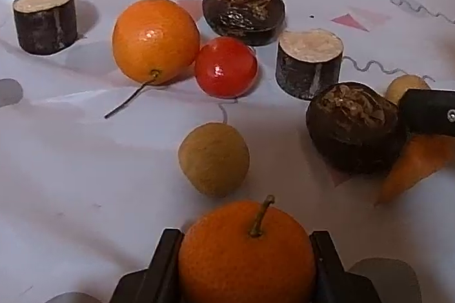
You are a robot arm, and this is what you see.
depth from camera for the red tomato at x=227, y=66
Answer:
about 17.4 centimeters
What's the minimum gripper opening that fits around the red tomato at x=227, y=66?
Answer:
about 2.8 centimeters
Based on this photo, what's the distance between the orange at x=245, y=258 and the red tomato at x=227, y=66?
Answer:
about 10.1 centimeters
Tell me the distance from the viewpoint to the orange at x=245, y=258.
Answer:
about 9.4 centimeters
